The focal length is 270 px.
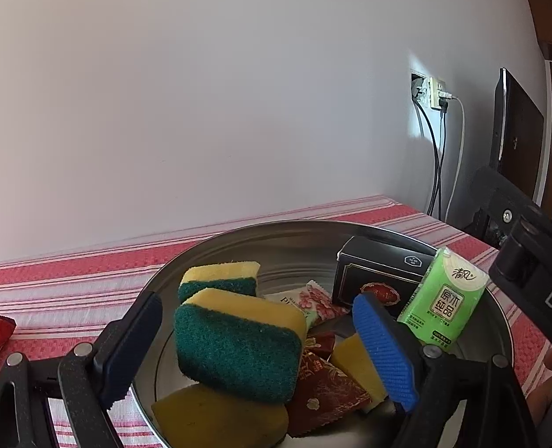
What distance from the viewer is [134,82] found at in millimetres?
298

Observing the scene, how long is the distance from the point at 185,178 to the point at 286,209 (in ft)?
0.62

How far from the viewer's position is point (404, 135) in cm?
55.5

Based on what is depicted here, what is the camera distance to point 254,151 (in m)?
0.42

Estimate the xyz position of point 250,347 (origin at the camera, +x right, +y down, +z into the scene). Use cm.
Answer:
(-1.1, 5.6, 11.4)

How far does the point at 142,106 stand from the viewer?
0.32 m

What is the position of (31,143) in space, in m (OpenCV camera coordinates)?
(-0.344, -0.116, 0.255)

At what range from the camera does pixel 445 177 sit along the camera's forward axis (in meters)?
0.69

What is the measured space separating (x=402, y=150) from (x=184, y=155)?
0.48m

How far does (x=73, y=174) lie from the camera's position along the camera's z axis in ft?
1.00

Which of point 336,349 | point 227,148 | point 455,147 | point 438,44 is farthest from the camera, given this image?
point 455,147

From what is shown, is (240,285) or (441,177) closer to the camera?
(240,285)

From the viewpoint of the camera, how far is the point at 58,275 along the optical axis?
28.1 cm

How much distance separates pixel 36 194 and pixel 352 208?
1.814 ft

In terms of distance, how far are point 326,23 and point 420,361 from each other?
50.6 centimetres

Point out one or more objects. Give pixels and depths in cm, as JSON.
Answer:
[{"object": "black box", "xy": [379, 280], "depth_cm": 21.1}, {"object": "red-and-white striped tablecloth", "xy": [78, 291], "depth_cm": 26.0}, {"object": "round metal basin", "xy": [276, 242], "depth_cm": 27.1}, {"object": "plain yellow sponge", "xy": [218, 427], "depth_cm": 10.6}, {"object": "dark red packet", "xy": [326, 396], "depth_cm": 13.3}, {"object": "yellow-and-green sponge", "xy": [240, 348], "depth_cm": 11.4}]

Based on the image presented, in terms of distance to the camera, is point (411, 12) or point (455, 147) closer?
point (411, 12)

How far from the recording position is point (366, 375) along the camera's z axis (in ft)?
0.46
